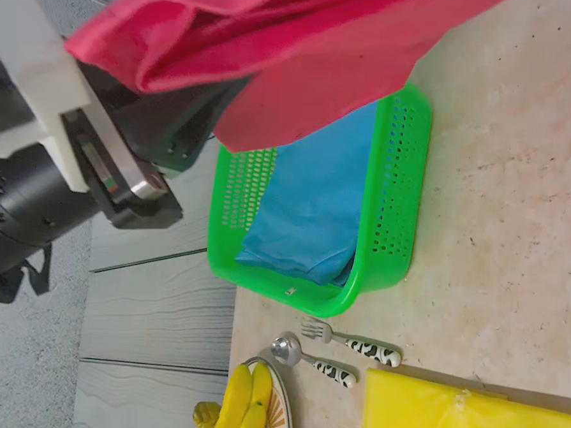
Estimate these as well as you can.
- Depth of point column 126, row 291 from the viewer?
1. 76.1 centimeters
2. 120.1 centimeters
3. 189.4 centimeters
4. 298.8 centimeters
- 1.
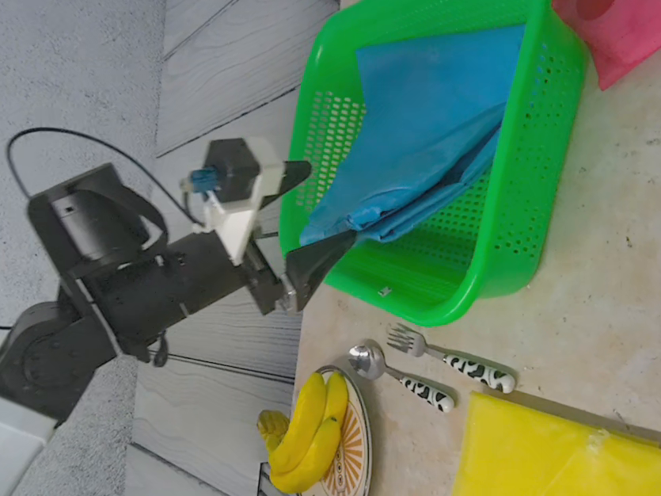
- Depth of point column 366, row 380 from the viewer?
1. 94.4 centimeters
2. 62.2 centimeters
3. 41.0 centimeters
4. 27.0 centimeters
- 2.
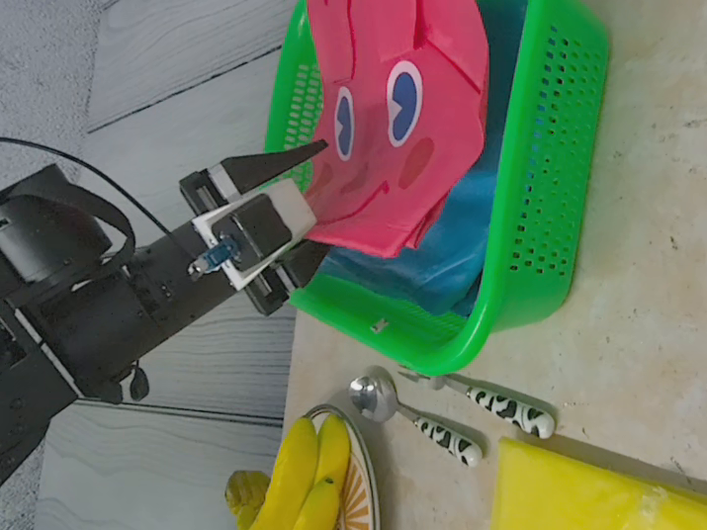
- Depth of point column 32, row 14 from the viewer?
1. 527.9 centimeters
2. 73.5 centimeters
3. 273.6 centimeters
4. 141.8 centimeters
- 2.
